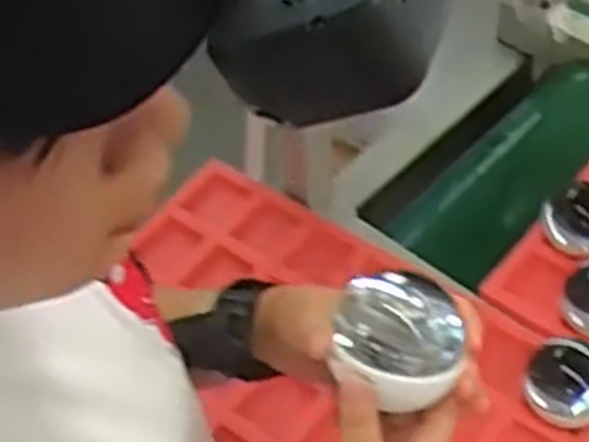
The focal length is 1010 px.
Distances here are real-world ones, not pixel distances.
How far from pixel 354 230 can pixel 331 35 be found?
86.2 cm

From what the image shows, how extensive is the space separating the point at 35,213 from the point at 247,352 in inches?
14.28

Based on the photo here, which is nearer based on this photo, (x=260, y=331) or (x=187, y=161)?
(x=260, y=331)

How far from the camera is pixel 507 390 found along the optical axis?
0.904 m

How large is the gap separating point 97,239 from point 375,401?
9.87 inches

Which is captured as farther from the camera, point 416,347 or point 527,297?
point 527,297

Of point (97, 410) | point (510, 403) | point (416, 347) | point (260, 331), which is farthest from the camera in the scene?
point (510, 403)

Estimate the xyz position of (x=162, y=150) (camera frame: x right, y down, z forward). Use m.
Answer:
(-0.043, -0.023, 0.327)

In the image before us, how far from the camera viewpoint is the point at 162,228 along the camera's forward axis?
100.9cm

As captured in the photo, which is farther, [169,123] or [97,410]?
[97,410]

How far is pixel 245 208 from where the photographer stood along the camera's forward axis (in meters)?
1.023

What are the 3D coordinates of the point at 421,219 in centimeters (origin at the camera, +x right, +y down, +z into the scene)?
(14.5, -0.2, 115.6)

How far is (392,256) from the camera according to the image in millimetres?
1056

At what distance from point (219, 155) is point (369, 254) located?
19.1 cm

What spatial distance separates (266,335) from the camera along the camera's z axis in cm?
62.8

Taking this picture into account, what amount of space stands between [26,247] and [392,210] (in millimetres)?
879

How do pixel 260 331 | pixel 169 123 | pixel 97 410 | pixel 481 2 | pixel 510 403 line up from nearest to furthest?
1. pixel 169 123
2. pixel 97 410
3. pixel 260 331
4. pixel 510 403
5. pixel 481 2

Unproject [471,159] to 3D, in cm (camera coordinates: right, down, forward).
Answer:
(21.1, -7.3, 120.4)

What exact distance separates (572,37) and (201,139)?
0.487m

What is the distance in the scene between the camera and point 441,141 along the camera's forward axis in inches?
49.34

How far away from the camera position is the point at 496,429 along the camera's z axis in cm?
87.4

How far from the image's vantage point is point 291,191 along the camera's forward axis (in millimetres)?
1090

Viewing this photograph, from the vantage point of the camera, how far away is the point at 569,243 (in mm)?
999
